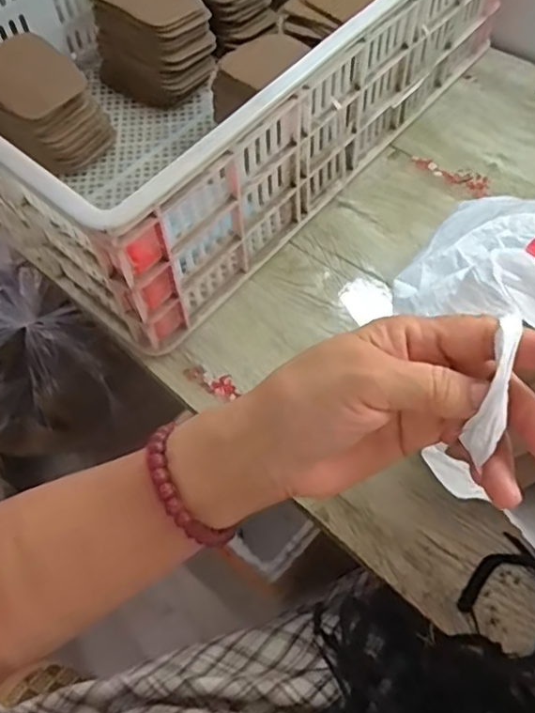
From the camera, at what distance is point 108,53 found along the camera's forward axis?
737mm

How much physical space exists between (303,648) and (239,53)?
55.9 centimetres

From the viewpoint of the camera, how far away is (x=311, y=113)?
523 millimetres

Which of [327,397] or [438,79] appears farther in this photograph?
[438,79]

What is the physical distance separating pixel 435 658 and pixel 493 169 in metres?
0.482

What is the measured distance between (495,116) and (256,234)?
340 millimetres

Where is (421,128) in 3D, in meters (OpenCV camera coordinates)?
(0.178, -0.266, 0.691)

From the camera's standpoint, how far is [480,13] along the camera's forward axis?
2.241ft

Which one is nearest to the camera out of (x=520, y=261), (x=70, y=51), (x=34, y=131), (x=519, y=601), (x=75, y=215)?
(x=520, y=261)

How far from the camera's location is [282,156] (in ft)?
1.699

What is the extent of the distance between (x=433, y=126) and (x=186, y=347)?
0.394m

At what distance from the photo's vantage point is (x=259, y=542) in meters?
0.963

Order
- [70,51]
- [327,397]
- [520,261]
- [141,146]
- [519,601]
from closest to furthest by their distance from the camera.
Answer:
[327,397] < [520,261] < [519,601] < [141,146] < [70,51]

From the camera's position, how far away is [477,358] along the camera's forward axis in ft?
0.879

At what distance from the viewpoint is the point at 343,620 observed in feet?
1.533

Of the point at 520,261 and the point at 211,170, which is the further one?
the point at 211,170

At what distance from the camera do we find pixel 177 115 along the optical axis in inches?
28.78

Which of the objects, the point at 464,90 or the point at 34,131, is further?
the point at 464,90

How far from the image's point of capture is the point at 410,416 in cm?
29.9

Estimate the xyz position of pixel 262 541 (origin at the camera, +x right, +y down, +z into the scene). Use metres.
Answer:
(-0.008, 0.277, 0.962)

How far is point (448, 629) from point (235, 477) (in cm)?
24.4

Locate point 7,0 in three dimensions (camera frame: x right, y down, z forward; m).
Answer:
(-0.296, -0.405, 0.660)

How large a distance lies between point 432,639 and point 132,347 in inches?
12.96
